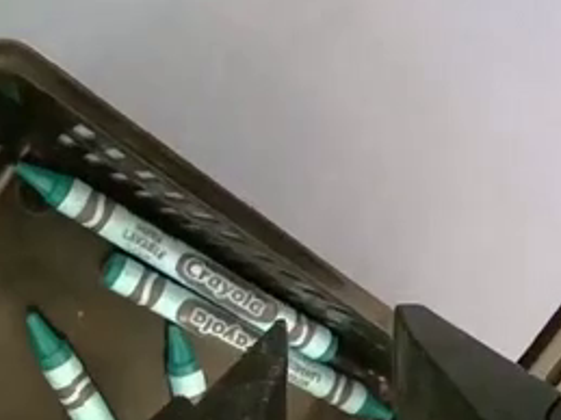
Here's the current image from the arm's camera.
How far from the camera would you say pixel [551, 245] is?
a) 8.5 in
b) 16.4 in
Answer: a
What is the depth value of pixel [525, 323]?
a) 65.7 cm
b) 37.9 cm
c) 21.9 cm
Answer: c
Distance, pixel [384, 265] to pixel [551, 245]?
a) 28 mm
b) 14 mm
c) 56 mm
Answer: c
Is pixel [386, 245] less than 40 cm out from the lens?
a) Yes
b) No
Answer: a
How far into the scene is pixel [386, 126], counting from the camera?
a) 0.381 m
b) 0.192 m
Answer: b
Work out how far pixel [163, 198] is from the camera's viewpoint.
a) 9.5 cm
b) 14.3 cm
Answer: b
